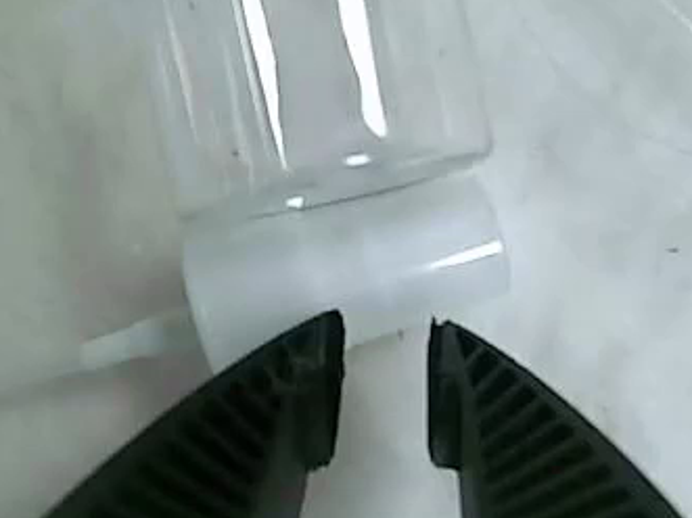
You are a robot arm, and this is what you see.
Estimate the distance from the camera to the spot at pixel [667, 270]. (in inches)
~6.5 inches
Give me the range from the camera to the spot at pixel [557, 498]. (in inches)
~3.9 inches
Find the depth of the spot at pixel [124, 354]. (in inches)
~6.1 inches
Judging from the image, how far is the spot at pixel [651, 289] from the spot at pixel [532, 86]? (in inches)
~1.6 inches
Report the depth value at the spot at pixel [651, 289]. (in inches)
~6.5 inches
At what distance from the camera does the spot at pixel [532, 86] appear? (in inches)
~6.5 inches
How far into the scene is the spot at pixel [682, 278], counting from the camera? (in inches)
~6.5 inches
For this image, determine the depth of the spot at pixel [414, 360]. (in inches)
~6.4 inches
